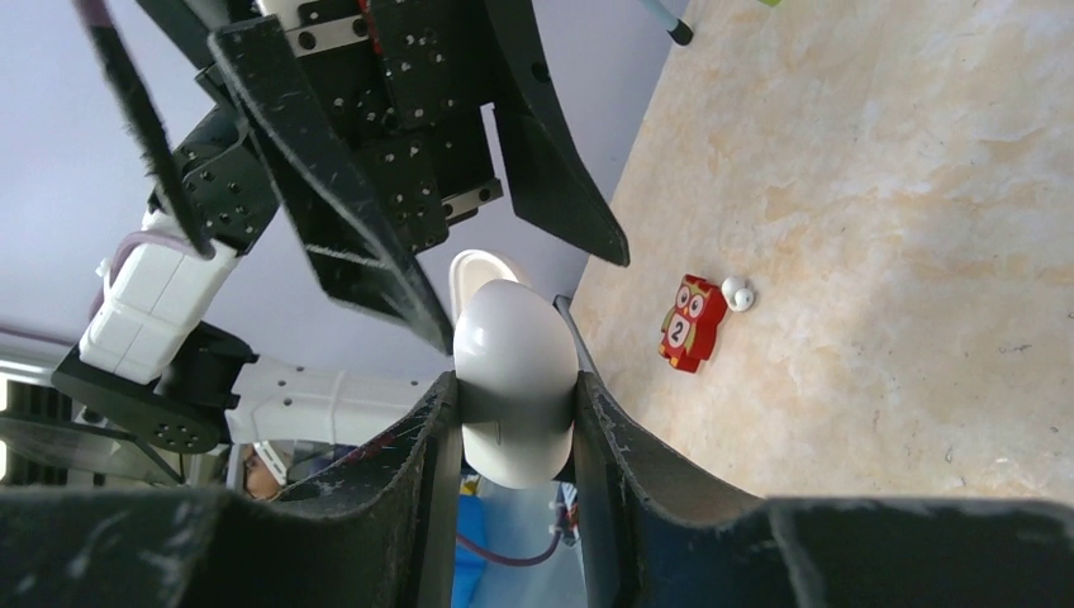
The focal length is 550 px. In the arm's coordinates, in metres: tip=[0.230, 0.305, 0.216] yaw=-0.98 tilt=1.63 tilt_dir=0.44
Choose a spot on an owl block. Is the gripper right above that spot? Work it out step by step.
Owl block: pixel (699, 310)
Where the gripper would land: (1035, 521)
Offset right in the image ~ -0.099 m
Offset up in the image ~ 0.213 m
Image right, in the arm's axes = (cos(yaw), sin(yaw)) = (cos(-0.98), sin(-0.98)) = (0.557, -0.830)
Image up, in the arm's axes = (-sin(yaw), cos(yaw)) = (0.830, 0.557)
Move = offset right * image right + offset up * image up = -0.099 * (0.557, -0.830) + 0.213 * (0.830, 0.557) = (0.122, 0.201) m
Target = tip + move = (0.230, 0.305) + (0.122, 0.201) = (0.352, 0.506) m
Distance to move = sqrt(0.122**2 + 0.201**2) = 0.235 m
Lined up (within 0.02 m)? 0.235 >= 0.02, so no
